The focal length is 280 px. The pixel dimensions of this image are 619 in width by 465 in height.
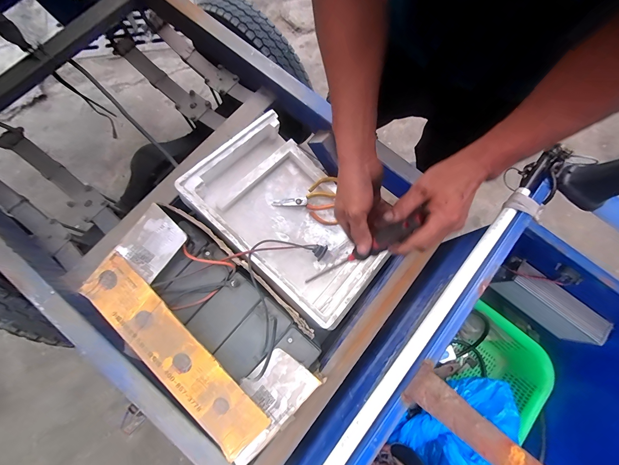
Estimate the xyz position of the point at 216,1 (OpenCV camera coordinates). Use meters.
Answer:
(-0.256, -0.635, 0.765)

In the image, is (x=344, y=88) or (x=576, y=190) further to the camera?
(x=576, y=190)

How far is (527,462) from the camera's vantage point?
0.360 meters

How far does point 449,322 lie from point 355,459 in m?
0.217

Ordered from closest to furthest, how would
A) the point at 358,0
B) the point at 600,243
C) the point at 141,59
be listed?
1. the point at 358,0
2. the point at 141,59
3. the point at 600,243

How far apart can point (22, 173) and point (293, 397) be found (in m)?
1.482

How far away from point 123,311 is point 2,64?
213.8 centimetres

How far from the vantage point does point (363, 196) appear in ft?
1.154

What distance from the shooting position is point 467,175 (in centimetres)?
31.6

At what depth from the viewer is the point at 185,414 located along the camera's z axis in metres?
0.476

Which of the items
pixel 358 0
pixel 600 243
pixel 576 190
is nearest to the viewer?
pixel 358 0

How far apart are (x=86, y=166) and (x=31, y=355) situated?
0.761m

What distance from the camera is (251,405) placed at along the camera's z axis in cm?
43.8

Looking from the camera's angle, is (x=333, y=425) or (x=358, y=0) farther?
(x=333, y=425)

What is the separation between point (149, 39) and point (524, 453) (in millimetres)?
2103

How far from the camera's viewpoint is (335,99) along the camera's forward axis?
0.341 meters

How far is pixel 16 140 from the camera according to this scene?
0.742 metres

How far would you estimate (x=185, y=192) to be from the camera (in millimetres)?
543

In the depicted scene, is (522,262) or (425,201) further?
(522,262)

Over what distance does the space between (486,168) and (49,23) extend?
7.865 feet

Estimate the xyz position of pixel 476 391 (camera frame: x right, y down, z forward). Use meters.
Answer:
(0.329, 0.312, 0.546)

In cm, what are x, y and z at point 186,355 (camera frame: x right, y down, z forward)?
(-20.2, 20.2, 45.6)

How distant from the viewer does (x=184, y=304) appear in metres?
0.518
